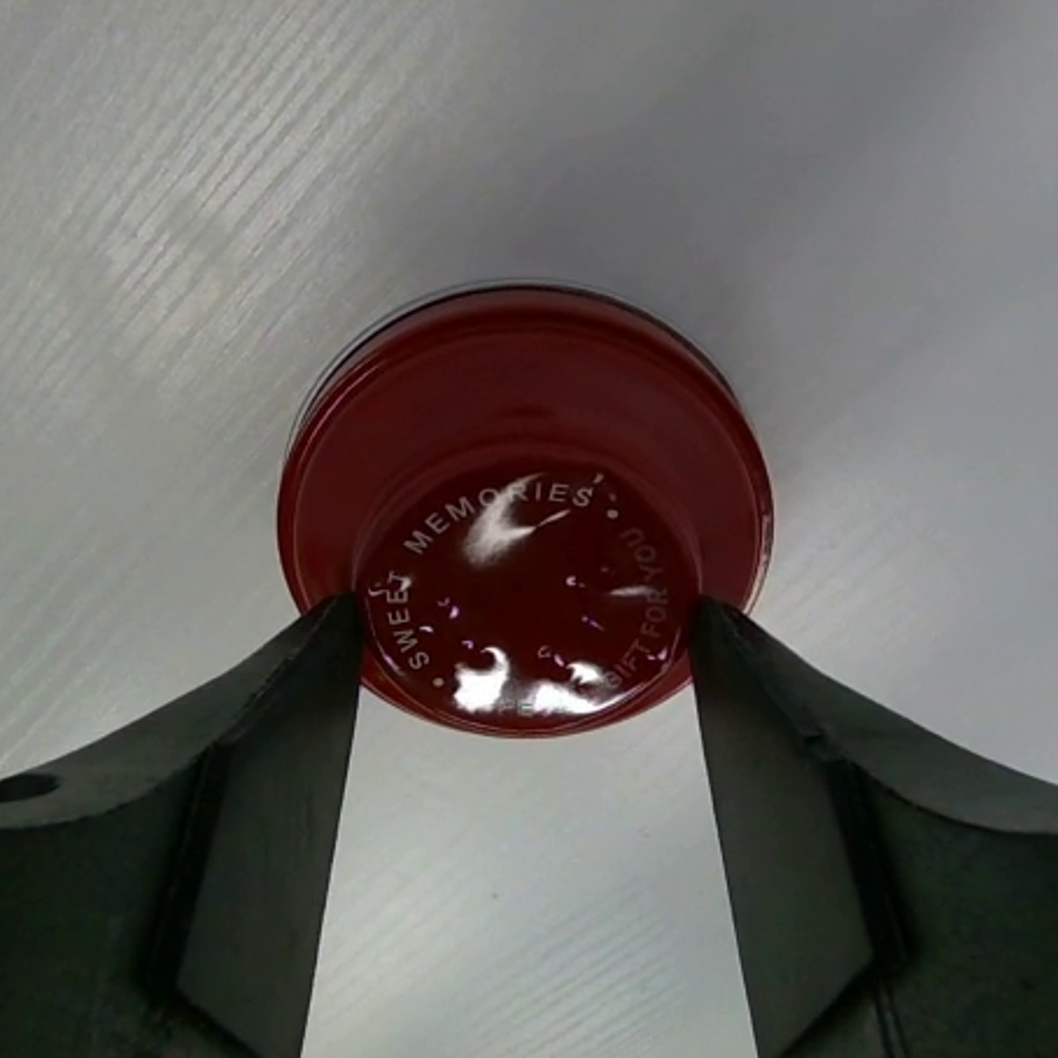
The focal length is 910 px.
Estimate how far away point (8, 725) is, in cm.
18.5
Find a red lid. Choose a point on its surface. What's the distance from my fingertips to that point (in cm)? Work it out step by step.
Where the fingertips would meet: pixel (532, 625), depth ≈ 14.9 cm
Red lid: pixel (527, 474), depth ≈ 12.9 cm
Forward = object depth - fingertip depth = 12.9 - 14.9 = -2.0 cm
Right of the fingertips ≈ 0.0 cm
Down from the fingertips ≈ -2.4 cm
Straight-line distance = √(forward² + right² + down²) = √((-2.0)² + 0.0² + (-2.4)²) = 3.1 cm
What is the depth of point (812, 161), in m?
0.138
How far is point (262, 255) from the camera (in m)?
0.142
